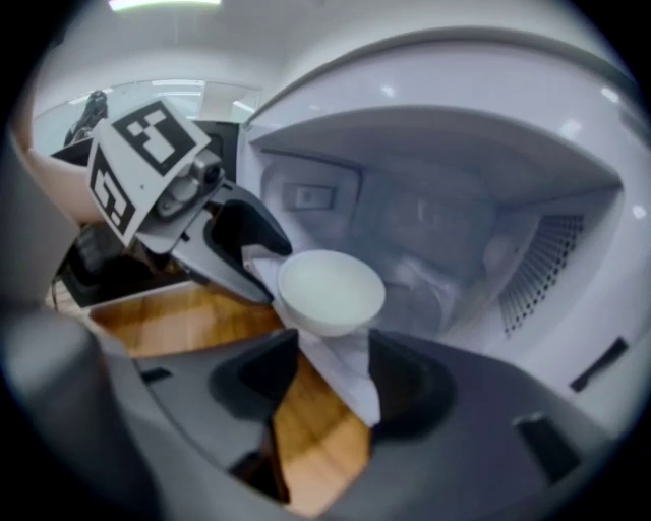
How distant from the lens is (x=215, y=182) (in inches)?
4.48

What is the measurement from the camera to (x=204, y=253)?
9.9 centimetres

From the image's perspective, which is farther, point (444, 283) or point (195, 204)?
point (444, 283)

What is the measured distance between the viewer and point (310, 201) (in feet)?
1.019

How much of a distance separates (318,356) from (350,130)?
18.8 centimetres

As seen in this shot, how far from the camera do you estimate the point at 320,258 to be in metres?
0.139

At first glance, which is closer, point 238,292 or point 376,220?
point 238,292

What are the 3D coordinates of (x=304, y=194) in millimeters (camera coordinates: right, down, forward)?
(-48, -125, 292)

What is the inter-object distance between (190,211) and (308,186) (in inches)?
8.97

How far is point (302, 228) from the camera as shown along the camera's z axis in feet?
1.055

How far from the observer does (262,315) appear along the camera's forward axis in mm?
206

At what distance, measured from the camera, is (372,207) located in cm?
34.7

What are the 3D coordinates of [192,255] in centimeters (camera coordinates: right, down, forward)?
(-10.1, -0.1, 9.1)

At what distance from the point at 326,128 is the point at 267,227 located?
121mm

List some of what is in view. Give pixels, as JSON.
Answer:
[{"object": "bowl", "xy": [332, 292]}]

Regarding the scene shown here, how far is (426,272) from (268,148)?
0.351 metres

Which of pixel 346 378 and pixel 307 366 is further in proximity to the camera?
pixel 307 366

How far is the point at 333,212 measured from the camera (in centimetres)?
35.6
